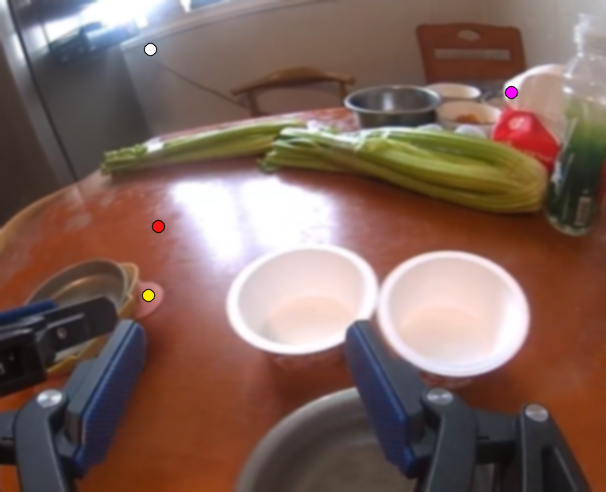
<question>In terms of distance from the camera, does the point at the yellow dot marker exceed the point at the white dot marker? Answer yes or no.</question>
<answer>no</answer>
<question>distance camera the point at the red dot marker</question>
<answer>~46.0 centimetres</answer>
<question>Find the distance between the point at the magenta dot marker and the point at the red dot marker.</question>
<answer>~52.2 centimetres</answer>
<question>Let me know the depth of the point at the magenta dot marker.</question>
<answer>~38.8 centimetres</answer>
